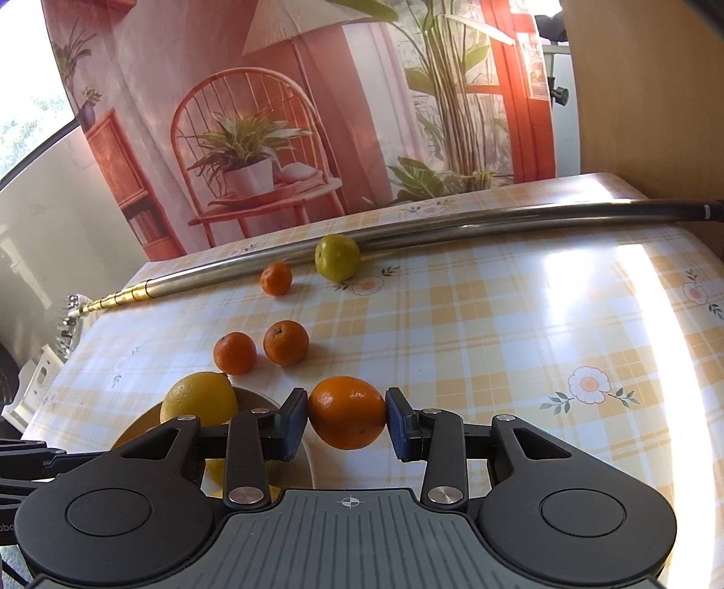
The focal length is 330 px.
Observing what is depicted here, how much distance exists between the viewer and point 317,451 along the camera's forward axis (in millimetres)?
206

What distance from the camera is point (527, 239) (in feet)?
1.00

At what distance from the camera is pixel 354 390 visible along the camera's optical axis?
128 millimetres

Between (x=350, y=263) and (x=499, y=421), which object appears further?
(x=350, y=263)

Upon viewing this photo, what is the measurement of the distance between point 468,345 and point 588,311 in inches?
4.17

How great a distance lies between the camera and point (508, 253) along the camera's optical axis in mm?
297

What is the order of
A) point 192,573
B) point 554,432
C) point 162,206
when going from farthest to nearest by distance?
point 162,206 > point 554,432 > point 192,573

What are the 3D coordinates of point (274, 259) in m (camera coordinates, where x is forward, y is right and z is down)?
(0.390, -0.084, -0.067)

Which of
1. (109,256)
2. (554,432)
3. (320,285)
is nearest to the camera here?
(554,432)

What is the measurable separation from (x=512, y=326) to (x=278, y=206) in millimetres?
707

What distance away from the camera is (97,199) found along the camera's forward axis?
988mm

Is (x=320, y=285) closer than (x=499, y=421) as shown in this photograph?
No

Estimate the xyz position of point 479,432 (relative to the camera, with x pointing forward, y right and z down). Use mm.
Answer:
(86, 37, 33)

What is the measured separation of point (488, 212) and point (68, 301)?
0.84 meters

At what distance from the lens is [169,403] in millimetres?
198

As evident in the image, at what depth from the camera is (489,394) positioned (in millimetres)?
199

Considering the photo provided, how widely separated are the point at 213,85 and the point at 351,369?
739 millimetres

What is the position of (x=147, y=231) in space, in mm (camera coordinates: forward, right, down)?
(929, -635, -273)

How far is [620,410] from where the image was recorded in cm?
15.2

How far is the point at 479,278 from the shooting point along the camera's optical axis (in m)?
0.28

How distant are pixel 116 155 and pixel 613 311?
1.15 metres

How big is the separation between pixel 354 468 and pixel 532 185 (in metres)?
0.44

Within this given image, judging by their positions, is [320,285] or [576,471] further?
[320,285]
